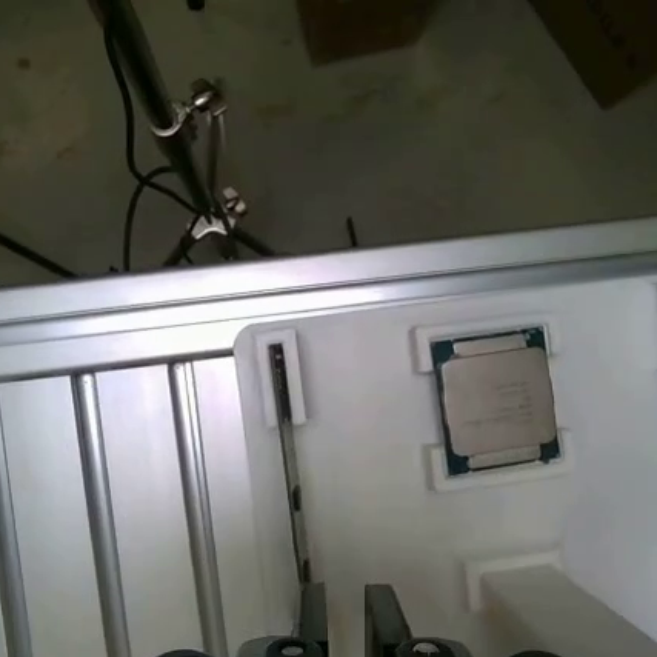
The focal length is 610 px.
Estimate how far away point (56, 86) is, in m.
1.081
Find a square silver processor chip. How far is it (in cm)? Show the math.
Pixel: (499, 411)
Edges: (490, 340), (506, 465)
Size in the image = √((506 - 490)² + (465 - 340)²) = 126 px
Real size ≈ 4.9 cm
Depth = focal length × real size / size in the image = 610 × 4.9 / 126 = 23.7 cm
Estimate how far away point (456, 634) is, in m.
0.244
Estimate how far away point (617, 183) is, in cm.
112.2
